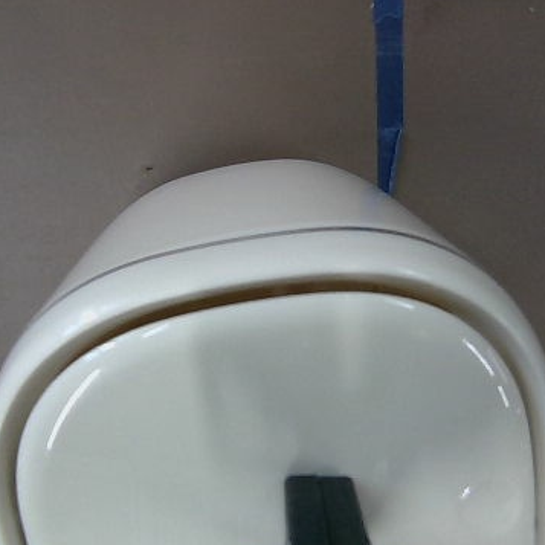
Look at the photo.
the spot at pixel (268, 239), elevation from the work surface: 12.1 cm.
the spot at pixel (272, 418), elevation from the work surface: 13.2 cm.
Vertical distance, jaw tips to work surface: 13.1 cm.
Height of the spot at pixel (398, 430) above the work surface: 13.2 cm.
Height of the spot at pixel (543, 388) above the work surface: 12.7 cm.
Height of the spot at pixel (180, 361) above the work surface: 13.3 cm.
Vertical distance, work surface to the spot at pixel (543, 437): 12.9 cm.
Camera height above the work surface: 26.4 cm.
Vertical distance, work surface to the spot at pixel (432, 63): 0.0 cm.
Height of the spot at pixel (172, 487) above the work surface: 13.2 cm.
